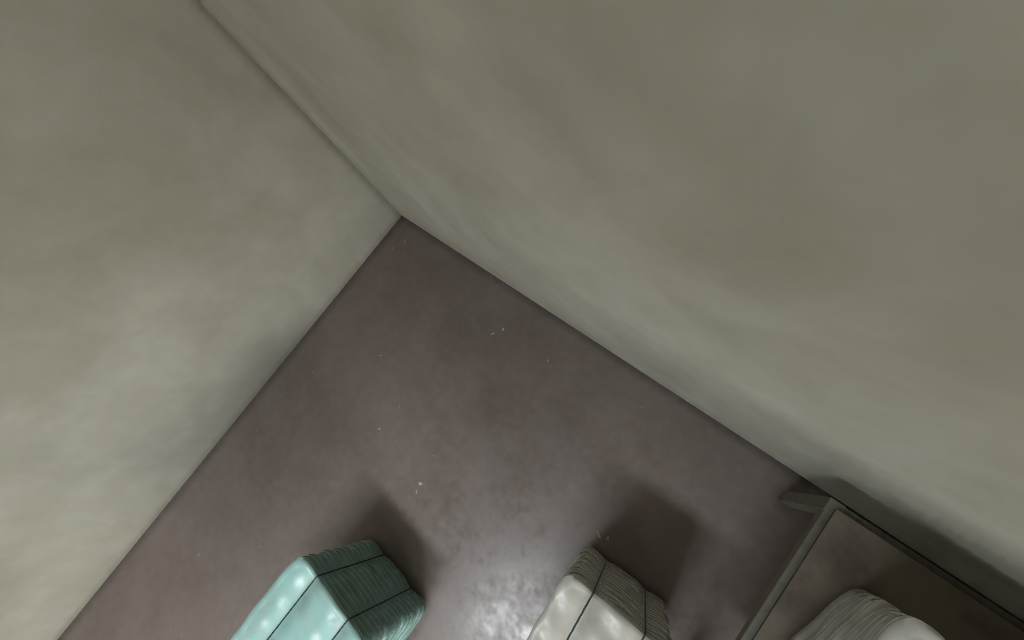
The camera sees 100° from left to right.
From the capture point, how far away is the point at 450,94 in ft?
2.561

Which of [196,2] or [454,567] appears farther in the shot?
[454,567]

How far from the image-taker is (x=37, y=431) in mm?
1650

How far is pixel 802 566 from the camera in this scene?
113.0cm

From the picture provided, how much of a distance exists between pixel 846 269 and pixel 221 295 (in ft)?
7.222

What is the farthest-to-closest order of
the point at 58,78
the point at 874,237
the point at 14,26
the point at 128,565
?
1. the point at 128,565
2. the point at 58,78
3. the point at 14,26
4. the point at 874,237

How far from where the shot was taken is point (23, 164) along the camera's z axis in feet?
4.120

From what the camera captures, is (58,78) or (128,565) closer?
(58,78)

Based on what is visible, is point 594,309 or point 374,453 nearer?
point 594,309

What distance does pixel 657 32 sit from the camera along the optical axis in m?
0.400

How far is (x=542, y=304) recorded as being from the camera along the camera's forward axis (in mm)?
2003

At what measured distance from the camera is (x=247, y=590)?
6.635 ft

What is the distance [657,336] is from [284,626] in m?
1.576

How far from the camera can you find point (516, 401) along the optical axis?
1951mm

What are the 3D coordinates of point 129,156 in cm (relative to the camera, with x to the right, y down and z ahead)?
(-126.4, -54.1, 142.8)

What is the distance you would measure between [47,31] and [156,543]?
230.0 cm

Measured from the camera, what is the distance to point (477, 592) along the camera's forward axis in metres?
1.744

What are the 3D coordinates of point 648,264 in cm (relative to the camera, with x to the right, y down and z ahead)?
(27.0, -11.0, 85.4)

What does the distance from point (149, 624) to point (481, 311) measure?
7.301 feet

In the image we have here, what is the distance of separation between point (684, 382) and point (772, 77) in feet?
4.175

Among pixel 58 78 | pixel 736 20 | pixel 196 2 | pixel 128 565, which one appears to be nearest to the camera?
pixel 736 20

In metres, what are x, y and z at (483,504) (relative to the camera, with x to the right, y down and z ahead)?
(-0.122, 0.789, 1.848)

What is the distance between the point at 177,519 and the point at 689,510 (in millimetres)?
2518
